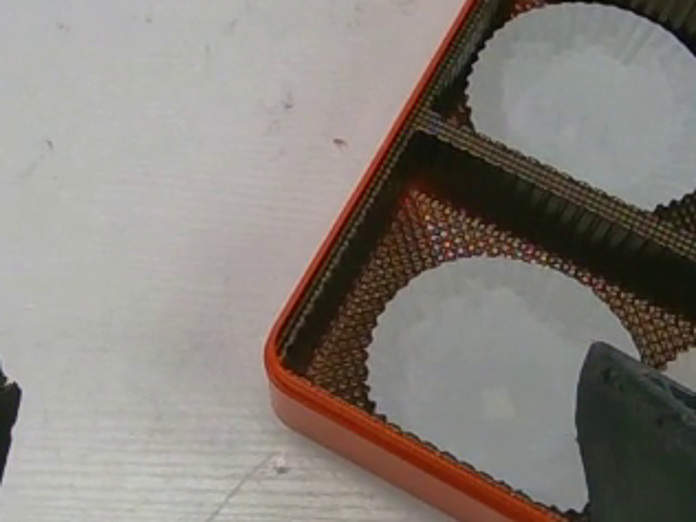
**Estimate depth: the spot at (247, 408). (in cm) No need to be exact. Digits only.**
34

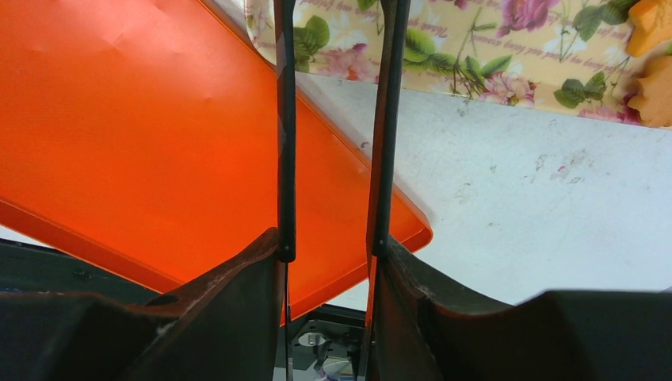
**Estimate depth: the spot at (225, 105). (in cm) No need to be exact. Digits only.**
20

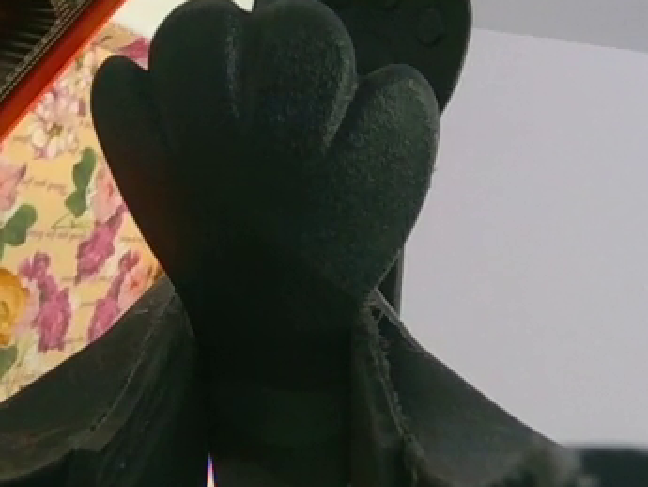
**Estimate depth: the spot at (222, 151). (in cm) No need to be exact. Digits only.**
10

